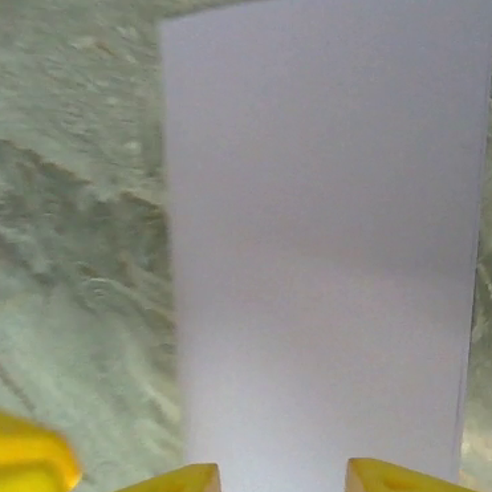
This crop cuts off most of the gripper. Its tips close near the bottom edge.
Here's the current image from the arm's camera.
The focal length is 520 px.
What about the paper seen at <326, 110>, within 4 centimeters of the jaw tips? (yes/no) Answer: no
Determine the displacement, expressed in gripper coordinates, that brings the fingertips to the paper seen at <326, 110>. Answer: right: 1.1 centimeters, up: 5.7 centimeters, forward: 6.8 centimeters
